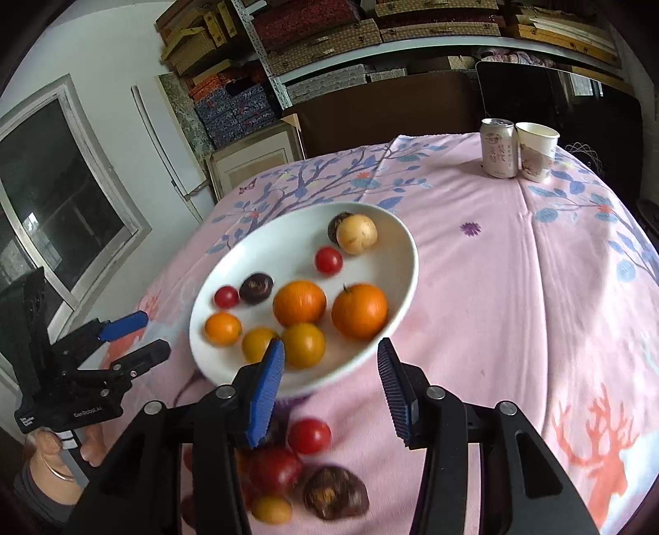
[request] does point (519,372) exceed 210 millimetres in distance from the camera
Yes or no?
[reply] no
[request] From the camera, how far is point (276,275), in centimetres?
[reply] around 31 centimetres
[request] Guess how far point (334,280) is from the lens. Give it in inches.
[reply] around 11 inches
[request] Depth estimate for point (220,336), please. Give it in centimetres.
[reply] around 23 centimetres
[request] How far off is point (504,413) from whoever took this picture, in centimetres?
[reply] around 6 centimetres
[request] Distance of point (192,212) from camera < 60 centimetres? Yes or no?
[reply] no
